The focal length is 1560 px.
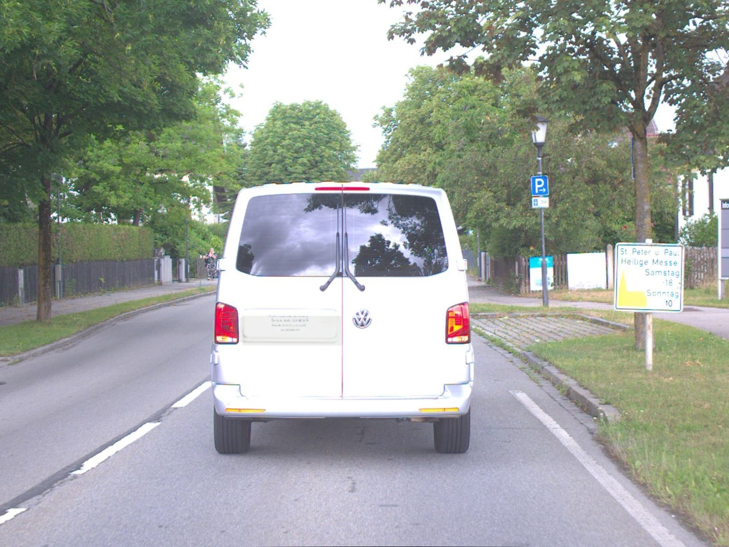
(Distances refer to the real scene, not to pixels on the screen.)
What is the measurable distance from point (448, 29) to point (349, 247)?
10.1 meters

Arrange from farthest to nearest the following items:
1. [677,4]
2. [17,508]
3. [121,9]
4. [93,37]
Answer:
[121,9] → [93,37] → [677,4] → [17,508]

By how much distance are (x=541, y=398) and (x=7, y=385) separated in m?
6.86

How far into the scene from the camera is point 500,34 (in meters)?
19.7

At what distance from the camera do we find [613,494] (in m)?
9.61

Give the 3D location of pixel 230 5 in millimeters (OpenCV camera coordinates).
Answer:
(-1989, -3944, 23150)

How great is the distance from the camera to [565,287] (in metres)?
40.9

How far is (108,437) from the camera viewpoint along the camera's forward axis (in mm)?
12574

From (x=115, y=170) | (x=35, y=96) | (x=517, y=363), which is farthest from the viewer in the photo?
(x=115, y=170)

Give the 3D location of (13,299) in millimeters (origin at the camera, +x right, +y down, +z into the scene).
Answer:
(-9092, 664, 40552)

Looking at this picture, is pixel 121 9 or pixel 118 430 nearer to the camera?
pixel 118 430

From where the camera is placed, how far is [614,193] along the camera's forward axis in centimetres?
4079

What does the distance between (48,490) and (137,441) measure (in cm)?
235

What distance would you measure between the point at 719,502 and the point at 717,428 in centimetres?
351

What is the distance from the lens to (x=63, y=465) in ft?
36.1

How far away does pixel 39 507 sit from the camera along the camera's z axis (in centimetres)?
916

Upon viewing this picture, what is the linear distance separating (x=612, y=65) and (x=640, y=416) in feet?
25.3

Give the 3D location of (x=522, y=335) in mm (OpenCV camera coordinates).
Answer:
(2693, 1047, 26606)

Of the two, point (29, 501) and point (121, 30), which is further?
point (121, 30)

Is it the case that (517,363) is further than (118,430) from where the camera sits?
Yes

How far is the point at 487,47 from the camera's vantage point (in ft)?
66.9

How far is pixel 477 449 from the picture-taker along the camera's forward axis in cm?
1073

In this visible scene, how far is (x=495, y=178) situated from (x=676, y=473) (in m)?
32.9
